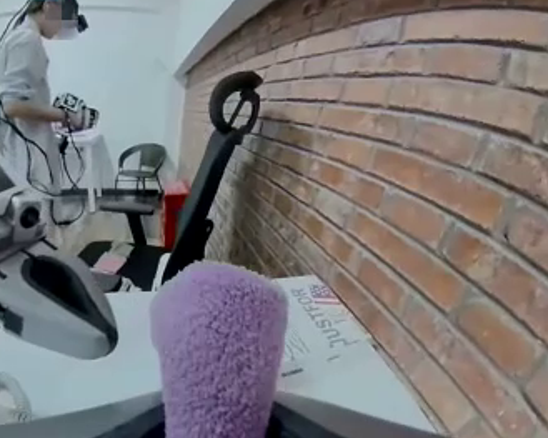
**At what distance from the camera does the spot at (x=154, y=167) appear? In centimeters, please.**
It's about 272.2 cm away.

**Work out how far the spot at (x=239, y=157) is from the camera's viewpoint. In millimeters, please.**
The depth is 1042 mm.

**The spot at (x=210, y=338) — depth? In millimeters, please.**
The spot at (x=210, y=338) sits about 62 mm away.

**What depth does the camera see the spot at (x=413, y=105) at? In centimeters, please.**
38.1 cm, roughly.

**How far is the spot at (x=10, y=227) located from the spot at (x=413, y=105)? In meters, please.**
The distance is about 0.516 m.

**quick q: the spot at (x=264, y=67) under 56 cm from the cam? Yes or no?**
No.

